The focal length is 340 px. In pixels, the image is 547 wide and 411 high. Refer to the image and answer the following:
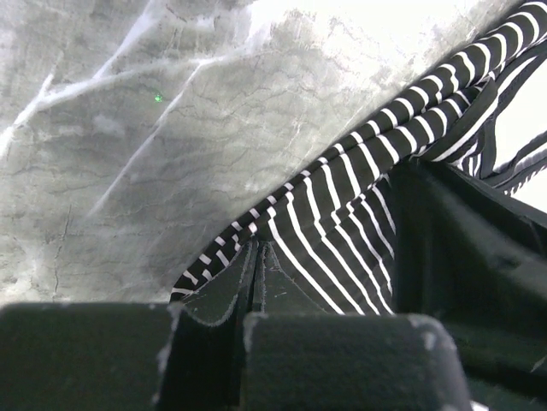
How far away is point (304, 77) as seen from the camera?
0.124 m

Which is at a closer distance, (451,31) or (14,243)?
(14,243)

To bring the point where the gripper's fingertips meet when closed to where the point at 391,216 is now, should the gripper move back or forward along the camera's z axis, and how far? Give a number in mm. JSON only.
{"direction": "forward", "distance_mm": 36}

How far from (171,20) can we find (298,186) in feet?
0.266

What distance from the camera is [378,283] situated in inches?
8.47

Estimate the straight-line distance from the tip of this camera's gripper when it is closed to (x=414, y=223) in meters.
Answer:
0.075

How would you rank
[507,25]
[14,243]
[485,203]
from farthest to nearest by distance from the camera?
[507,25] > [485,203] > [14,243]

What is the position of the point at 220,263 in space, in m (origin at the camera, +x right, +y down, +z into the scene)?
(-0.022, 0.024, 0.146)

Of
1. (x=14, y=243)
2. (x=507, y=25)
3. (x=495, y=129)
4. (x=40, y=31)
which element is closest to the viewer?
(x=40, y=31)

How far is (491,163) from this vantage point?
255mm

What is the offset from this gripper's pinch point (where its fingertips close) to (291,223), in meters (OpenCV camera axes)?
(0.015, -0.010, 0.005)

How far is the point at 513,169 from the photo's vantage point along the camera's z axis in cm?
27.8

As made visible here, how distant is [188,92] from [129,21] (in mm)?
24

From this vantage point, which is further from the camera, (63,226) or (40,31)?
(63,226)

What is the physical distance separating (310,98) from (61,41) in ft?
0.273

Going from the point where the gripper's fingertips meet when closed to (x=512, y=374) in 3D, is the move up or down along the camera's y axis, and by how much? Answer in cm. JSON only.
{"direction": "down", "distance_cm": 3.4}

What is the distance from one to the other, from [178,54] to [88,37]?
0.076ft

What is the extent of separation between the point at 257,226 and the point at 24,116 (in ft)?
0.294

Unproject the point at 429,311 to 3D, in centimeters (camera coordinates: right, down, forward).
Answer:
(6.6, 4.3, 13.9)

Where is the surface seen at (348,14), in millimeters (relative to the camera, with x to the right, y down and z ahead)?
(27, -70, 120)

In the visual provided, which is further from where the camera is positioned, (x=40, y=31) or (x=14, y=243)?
(x=14, y=243)

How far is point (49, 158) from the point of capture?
9.2 cm

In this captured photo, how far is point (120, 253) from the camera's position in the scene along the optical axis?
12.1 cm

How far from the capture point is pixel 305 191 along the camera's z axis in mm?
150

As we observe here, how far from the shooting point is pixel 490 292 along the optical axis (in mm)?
115

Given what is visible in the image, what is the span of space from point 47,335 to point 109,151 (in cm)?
7.9

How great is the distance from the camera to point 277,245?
6.14 inches
